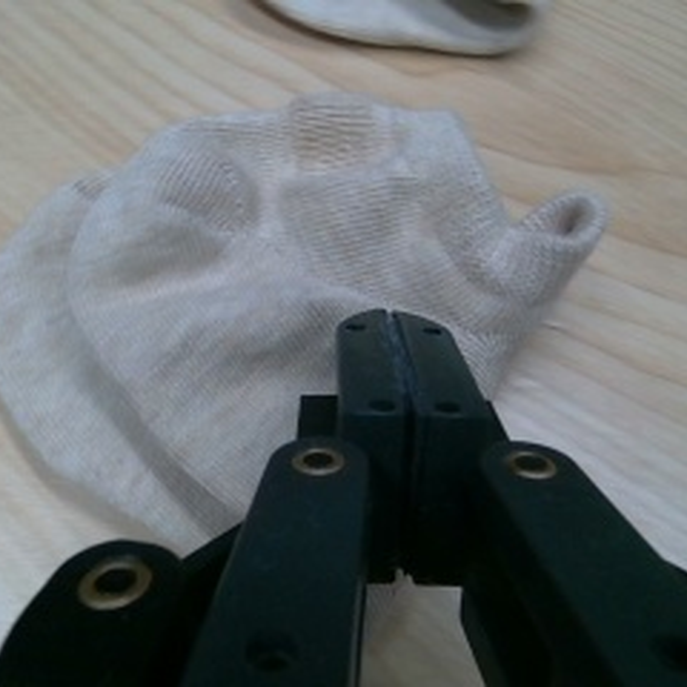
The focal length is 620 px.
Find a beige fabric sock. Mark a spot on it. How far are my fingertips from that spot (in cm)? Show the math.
Where the fingertips would meet: at (385, 379), depth ≈ 11.2 cm
Beige fabric sock: at (299, 216), depth ≈ 10.5 cm
Ahead = object depth − fingertip depth = 10.5 − 11.2 = -0.7 cm
Right of the fingertips ≈ -1.5 cm
Down from the fingertips ≈ -2.8 cm
Distance = √(ahead² + right² + down²) = √((-0.7)² + (-1.5)² + (-2.8)²) = 3.3 cm
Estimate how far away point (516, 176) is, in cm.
14.4
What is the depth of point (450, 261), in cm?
10.3
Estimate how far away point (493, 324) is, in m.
0.117
